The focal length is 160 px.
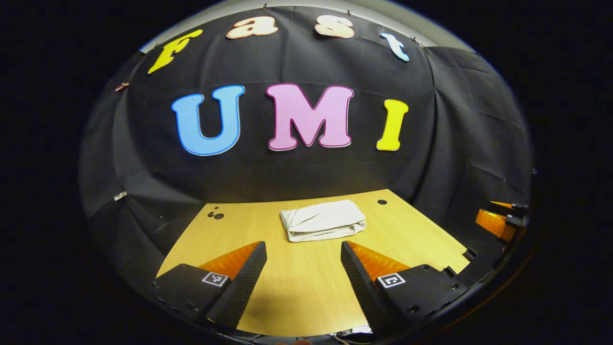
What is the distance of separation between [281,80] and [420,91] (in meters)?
0.743

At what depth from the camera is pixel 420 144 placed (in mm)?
704

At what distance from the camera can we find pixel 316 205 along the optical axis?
69.7 cm

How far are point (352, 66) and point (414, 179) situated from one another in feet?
2.703

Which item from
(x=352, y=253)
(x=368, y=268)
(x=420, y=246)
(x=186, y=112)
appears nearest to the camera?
(x=368, y=268)

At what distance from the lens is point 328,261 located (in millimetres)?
402

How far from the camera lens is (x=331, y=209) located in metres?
0.660

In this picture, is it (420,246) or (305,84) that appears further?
(305,84)

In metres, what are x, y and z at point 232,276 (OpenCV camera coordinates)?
(-0.051, 0.079, 0.075)

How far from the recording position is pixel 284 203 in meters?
0.748

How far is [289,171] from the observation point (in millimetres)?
675

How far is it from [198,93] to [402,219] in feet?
3.557

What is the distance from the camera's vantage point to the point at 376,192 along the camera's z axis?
2.654ft

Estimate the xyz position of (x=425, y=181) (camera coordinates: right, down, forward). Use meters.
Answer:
(0.751, 0.040, 0.746)

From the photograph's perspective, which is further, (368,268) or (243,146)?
(243,146)

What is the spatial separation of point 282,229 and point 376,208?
1.437 ft

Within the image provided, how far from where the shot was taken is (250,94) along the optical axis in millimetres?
494
